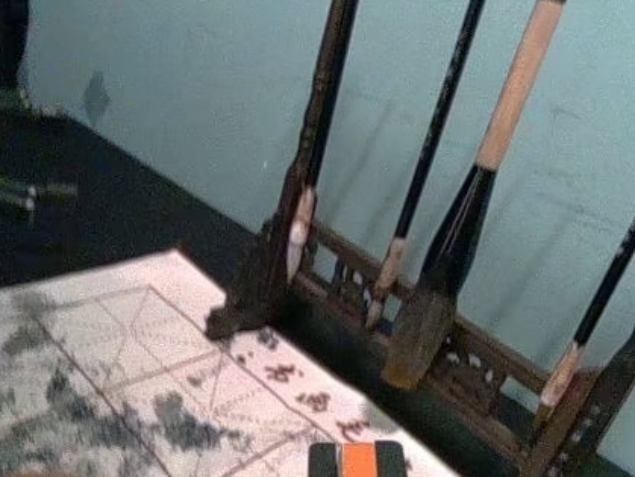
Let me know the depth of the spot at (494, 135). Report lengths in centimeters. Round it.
30 cm.
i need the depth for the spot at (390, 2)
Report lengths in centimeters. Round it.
50 cm.
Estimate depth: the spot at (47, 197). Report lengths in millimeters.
370 mm.
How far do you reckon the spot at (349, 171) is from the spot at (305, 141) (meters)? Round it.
0.14 m.
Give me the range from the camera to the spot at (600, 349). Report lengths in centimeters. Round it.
42 cm.
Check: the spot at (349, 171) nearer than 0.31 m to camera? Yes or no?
No.
